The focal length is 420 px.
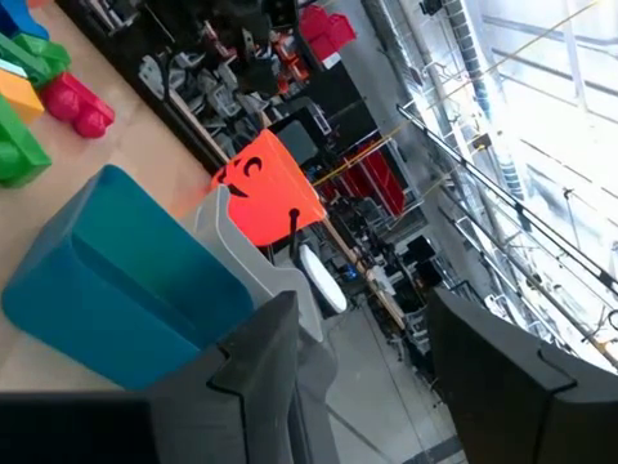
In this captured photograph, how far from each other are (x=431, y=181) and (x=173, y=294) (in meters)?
4.044

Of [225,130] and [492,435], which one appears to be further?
[225,130]

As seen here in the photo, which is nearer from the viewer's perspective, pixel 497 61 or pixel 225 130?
pixel 225 130

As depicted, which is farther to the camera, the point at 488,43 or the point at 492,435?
the point at 488,43

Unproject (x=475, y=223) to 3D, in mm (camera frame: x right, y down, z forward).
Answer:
(1726, -87, 4261)

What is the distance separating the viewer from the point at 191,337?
0.386 m

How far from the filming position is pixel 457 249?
4268mm

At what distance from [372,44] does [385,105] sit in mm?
569

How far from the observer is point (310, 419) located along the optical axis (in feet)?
1.463

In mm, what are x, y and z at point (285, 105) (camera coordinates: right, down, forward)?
(-133, -716, 2361)

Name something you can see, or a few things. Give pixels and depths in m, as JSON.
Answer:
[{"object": "blue bin", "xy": [113, 297], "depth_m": 0.243}, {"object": "bucket", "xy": [268, 187], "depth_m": 0.619}]

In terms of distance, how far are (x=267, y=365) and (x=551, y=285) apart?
4.750 m

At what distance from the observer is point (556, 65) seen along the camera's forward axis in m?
3.344

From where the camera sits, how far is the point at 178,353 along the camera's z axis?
27.2 centimetres

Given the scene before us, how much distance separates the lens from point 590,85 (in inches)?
122.79

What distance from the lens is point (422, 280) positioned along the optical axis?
4080 millimetres

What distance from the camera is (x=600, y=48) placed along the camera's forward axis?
2.866 metres

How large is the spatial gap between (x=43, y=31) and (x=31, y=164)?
0.208 m
